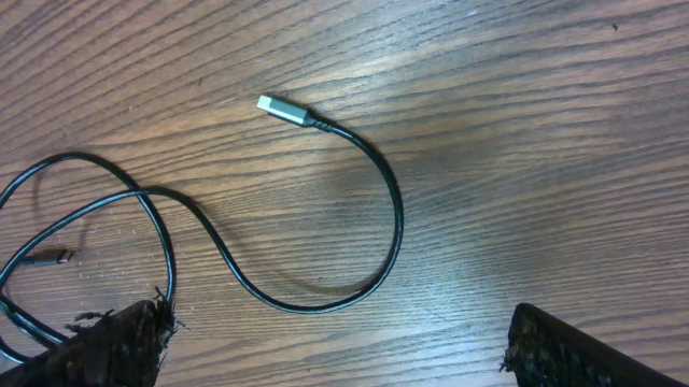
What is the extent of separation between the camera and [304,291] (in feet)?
0.764

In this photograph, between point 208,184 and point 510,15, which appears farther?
point 208,184

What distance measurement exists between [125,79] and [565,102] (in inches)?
9.81

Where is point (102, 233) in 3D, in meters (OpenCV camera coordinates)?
(-0.177, 0.031, 0.256)

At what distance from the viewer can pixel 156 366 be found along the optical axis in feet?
0.292

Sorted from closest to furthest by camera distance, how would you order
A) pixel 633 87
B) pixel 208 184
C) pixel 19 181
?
pixel 633 87, pixel 208 184, pixel 19 181

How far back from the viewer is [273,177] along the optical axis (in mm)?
213

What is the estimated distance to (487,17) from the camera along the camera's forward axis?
16.5 centimetres

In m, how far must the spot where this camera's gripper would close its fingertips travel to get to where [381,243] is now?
0.119

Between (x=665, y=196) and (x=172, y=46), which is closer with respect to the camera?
(x=665, y=196)

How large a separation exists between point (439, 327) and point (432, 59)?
0.159 m

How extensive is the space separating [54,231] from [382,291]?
0.800ft

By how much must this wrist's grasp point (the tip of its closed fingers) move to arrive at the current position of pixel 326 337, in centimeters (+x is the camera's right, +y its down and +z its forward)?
(-1.0, 6.5, 14.5)

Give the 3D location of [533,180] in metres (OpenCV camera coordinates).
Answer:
(0.101, -0.006, 0.182)

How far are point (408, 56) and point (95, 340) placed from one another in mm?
169

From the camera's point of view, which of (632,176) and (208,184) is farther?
(208,184)

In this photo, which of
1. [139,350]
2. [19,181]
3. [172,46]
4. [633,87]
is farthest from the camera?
[19,181]

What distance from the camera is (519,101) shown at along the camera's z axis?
0.567 ft

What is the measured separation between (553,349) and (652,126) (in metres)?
0.149

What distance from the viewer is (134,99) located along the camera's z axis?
0.716 feet

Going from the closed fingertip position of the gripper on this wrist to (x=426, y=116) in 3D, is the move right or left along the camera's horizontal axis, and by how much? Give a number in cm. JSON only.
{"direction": "right", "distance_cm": 4.5}

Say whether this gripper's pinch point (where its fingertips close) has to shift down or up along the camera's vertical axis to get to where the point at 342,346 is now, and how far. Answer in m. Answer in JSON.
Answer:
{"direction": "down", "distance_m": 0.072}

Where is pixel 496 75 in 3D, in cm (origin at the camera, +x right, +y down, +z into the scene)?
(7.7, -5.7, 17.2)

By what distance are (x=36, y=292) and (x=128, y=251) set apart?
114mm

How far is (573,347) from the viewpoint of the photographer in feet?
0.231

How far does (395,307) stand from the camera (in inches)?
8.74

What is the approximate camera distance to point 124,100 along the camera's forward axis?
220 millimetres
